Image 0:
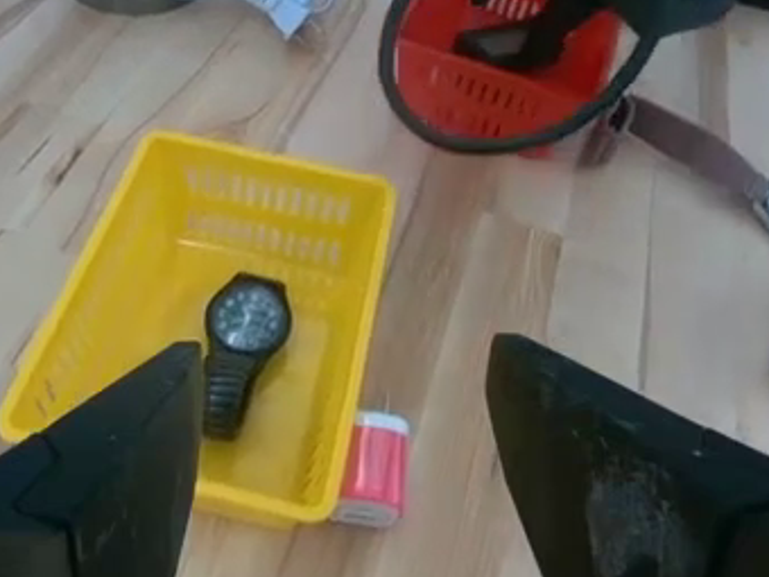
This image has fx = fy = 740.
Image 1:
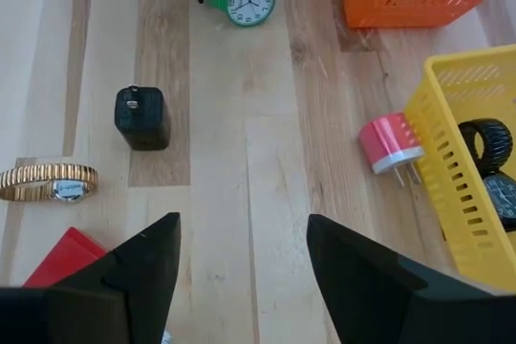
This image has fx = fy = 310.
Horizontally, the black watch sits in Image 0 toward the left.
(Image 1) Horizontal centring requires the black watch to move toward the left.
